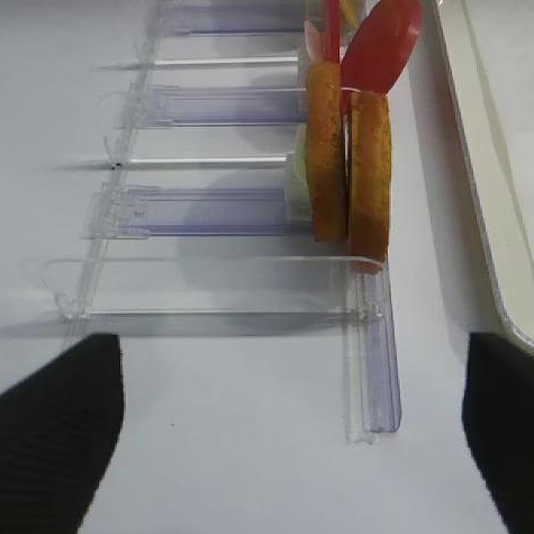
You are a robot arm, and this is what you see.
the bun halves @ (369,163) vertical alignment error from the tool axis, hand camera (centimeters): 1.3 up
the bun halves @ (369,163) side relative to gripper (left/right): right
